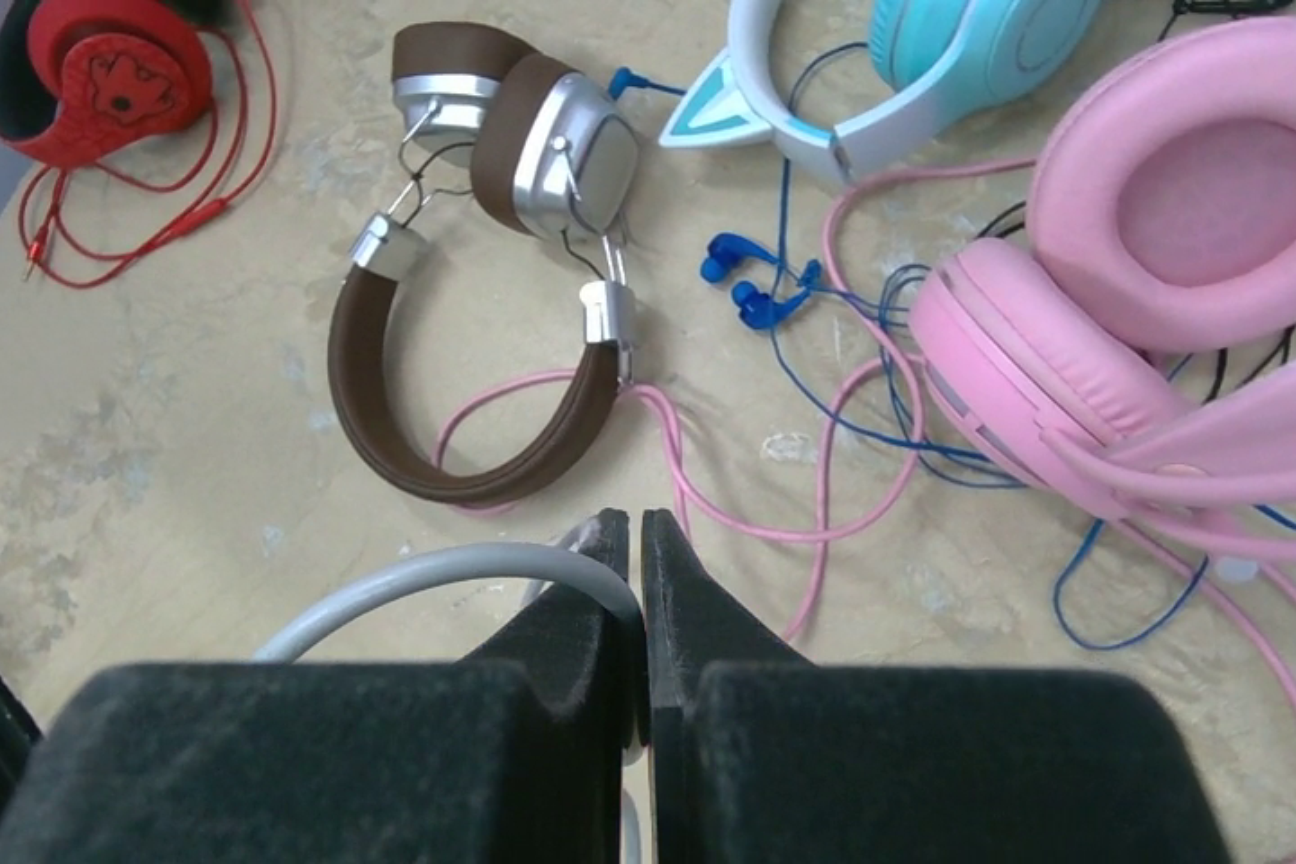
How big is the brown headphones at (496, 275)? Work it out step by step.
Physical size ~ 19.4 cm
Edges: (446, 502), (546, 56)
Size in pixels = sqrt((546 - 446)**2 + (502 - 56)**2) = 457 px
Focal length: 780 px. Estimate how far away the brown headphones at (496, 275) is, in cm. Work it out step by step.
Distance from the camera = focal length * physical size / size in pixels = 780 * 19.4 / 457 = 33.1 cm
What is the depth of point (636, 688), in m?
0.090
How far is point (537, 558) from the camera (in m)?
0.108
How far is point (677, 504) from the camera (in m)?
0.345
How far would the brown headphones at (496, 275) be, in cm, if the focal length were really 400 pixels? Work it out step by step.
Distance from the camera = focal length * physical size / size in pixels = 400 * 19.4 / 457 = 17.0 cm
